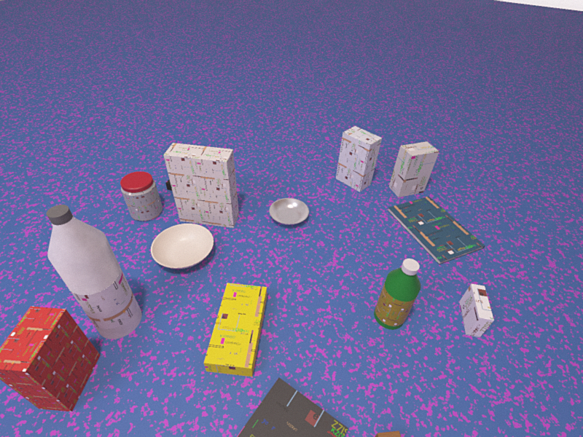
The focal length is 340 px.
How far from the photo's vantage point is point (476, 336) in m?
0.725

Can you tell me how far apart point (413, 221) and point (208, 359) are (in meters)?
0.668

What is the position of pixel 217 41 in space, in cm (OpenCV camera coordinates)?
(-48.8, -116.6, 222.3)

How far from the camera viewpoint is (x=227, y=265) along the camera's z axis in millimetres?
843

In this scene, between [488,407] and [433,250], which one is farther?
[433,250]

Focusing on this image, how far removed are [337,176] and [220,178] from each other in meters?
0.443

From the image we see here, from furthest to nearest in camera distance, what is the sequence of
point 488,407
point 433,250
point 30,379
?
point 433,250, point 488,407, point 30,379

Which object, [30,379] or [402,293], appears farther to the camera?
[402,293]

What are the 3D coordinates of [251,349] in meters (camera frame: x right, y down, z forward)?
(-0.078, 0.251, 0.646)

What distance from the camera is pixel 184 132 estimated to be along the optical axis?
132.3 centimetres

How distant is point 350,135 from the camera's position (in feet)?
3.295

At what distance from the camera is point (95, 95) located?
5.074 ft

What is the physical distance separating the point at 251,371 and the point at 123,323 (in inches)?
10.86

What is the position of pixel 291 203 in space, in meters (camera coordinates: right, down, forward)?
(0.001, -0.045, 1.008)

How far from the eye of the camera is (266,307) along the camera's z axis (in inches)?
29.86

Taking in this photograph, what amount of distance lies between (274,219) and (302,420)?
0.503 m

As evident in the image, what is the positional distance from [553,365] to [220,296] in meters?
0.712

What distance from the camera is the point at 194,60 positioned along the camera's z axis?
194.6 centimetres

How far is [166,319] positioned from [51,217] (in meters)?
0.327

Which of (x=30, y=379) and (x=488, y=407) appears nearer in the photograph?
(x=30, y=379)

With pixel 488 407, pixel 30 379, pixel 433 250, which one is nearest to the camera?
pixel 30 379

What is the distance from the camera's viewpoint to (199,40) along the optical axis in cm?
223.1

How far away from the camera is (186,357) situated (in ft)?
2.193
